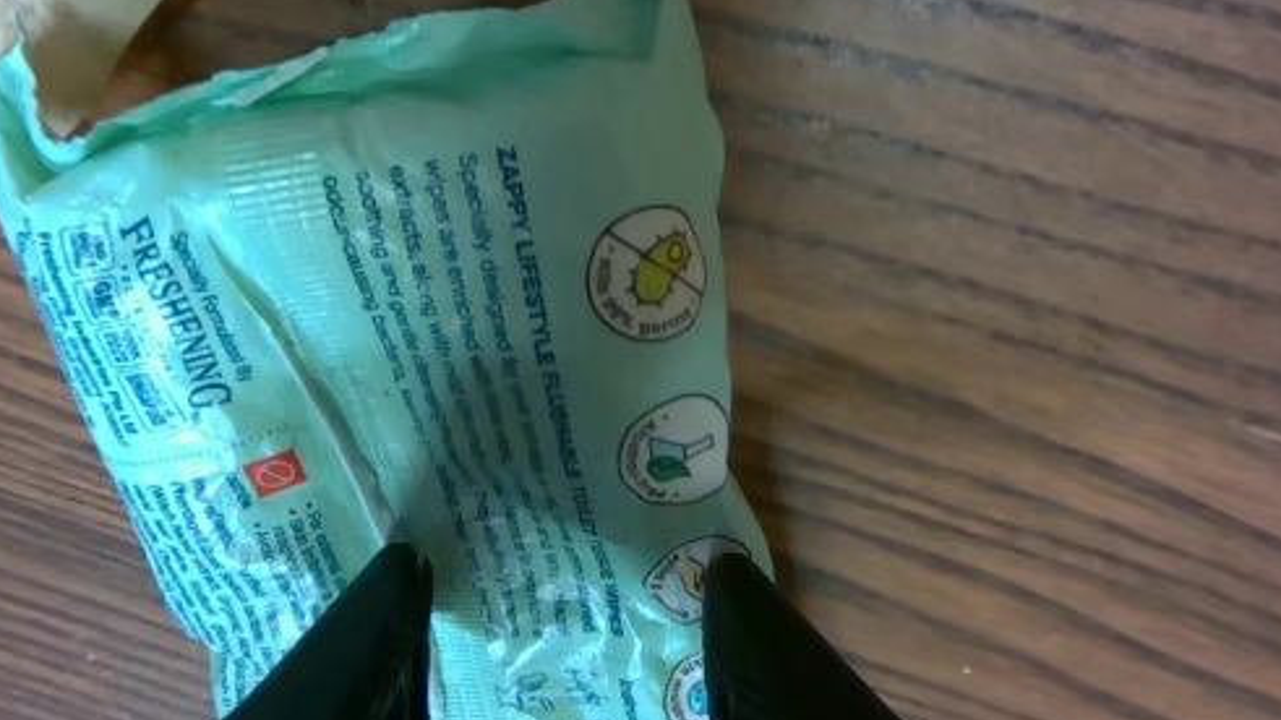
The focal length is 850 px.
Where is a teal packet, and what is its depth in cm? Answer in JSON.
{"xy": [369, 251], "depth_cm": 7.7}
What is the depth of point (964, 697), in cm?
12.2
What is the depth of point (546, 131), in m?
0.073
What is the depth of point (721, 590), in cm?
8.4
